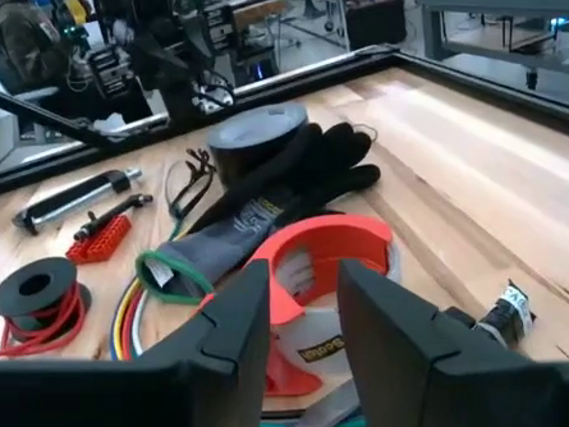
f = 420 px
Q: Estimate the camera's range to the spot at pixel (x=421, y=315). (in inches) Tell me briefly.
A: 2.9 in, roughly.
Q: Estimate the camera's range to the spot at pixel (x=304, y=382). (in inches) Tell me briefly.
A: 9.3 in, roughly.
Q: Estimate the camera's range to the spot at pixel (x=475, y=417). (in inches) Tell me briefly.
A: 2.0 in, roughly.
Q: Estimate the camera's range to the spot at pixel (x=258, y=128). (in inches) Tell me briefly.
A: 17.9 in, roughly.
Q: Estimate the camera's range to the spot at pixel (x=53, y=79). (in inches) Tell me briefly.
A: 90.6 in, roughly.
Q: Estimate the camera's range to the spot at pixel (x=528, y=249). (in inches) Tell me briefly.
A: 11.3 in, roughly.
